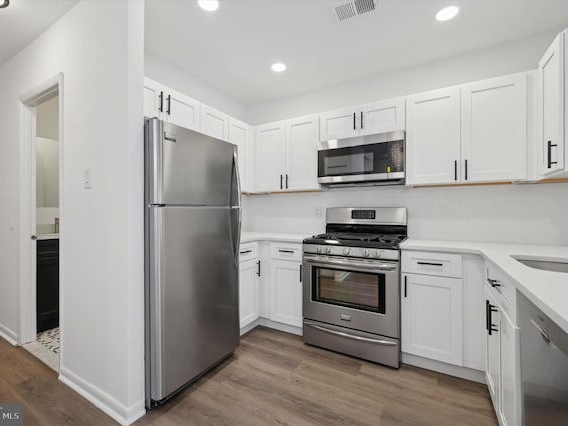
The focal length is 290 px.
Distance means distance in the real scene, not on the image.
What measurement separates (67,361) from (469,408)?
8.88 feet

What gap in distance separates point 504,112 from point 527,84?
22 centimetres

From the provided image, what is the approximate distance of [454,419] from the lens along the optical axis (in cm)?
173

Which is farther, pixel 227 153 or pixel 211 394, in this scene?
pixel 227 153

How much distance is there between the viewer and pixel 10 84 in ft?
8.58

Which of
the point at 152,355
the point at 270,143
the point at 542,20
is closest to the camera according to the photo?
the point at 152,355

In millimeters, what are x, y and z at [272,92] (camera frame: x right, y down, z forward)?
(-144, -1472, 3512)

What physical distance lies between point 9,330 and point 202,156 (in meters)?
2.59

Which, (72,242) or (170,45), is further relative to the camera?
(170,45)

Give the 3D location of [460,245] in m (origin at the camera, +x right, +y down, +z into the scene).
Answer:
(1.38, 0.25, 2.31)

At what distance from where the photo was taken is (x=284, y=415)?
173 cm

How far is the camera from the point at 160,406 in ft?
5.85

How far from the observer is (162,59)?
2758 millimetres

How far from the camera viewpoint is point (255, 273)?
294 centimetres

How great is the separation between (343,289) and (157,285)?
154cm

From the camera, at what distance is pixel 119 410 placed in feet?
5.45

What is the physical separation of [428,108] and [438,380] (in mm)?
2172

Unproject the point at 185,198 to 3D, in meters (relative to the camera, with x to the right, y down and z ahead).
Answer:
(-0.65, -0.10, 1.88)

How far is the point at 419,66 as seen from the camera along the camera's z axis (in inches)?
114

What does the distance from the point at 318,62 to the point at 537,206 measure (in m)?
2.27

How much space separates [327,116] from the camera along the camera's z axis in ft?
9.80

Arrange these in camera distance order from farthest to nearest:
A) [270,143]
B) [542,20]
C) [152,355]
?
[270,143]
[542,20]
[152,355]

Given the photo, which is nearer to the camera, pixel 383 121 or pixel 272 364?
pixel 272 364
